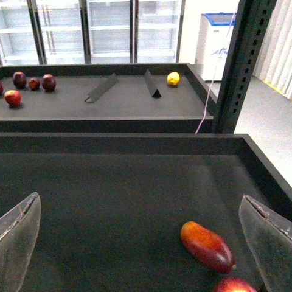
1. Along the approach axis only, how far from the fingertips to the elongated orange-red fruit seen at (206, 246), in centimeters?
about 24 cm
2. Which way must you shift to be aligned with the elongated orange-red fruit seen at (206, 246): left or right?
right
